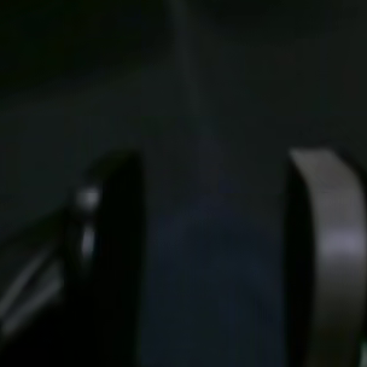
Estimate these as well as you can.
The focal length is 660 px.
Q: Tell me how much more distant the spot at (157, 76) is than the t-shirt located at (220, 350). (Unit: centimetres)
A: 15.0 cm
Q: Can you measure the t-shirt located at (220, 350) to the spot at (186, 103) (centimetres)?
A: 18.7 cm
Q: Compute the depth of the spot at (172, 11) in camera coordinates. (Unit: centimetres)
A: 51.9 cm
